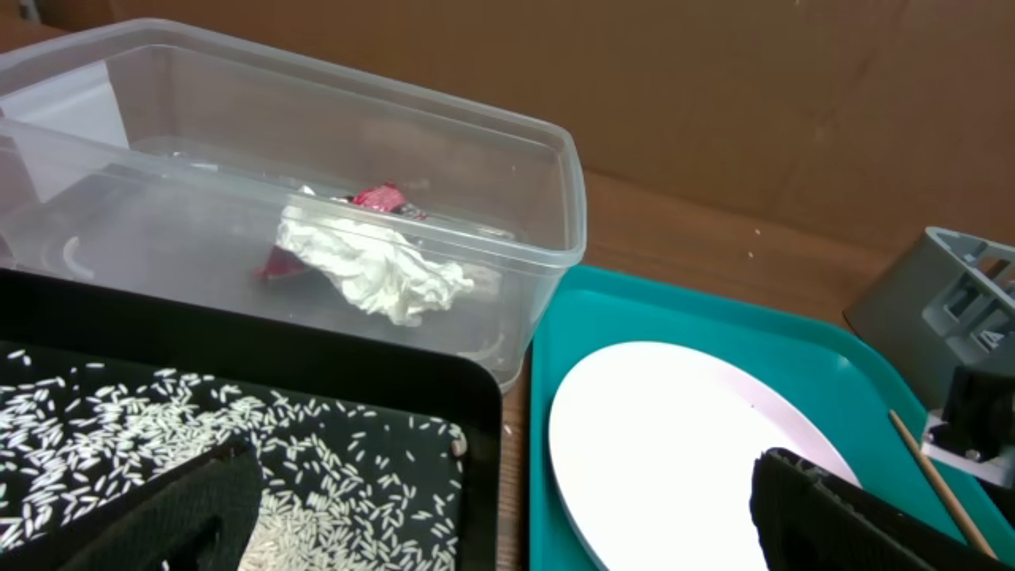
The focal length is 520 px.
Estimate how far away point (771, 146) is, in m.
0.576
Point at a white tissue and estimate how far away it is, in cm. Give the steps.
Location: (397, 284)
Opposite edges: (282, 219), (449, 307)
Size in the image = sqrt((449 - 282)**2 + (307 - 219)**2) = 189 px
True size ~ 9.3 cm
Distance = focal length * true size / size in the image = 520 * 9.3 / 189 = 25.6 cm
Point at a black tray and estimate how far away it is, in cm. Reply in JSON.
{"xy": [68, 316], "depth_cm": 24.7}
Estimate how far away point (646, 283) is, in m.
0.417
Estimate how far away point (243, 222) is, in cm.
24.9
